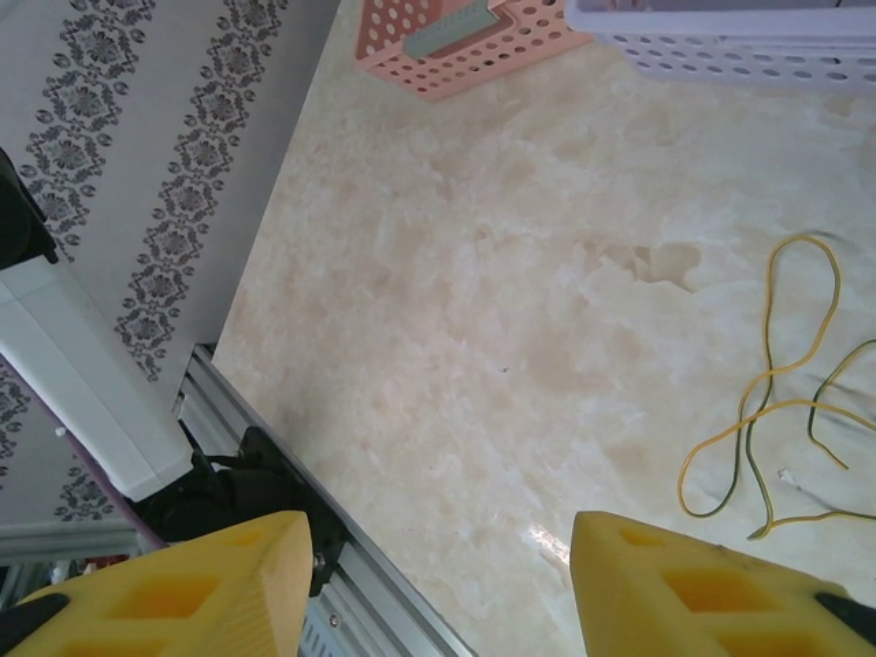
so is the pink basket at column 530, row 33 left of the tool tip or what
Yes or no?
no

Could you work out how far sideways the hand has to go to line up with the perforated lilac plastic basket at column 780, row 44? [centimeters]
right by 14.5 cm

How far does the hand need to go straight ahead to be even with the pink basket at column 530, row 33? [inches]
about 14.0 in

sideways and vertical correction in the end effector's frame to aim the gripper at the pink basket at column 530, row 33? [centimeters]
right by 6.5 cm; up by 9.9 cm

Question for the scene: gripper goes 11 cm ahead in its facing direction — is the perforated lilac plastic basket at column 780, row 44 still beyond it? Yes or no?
yes

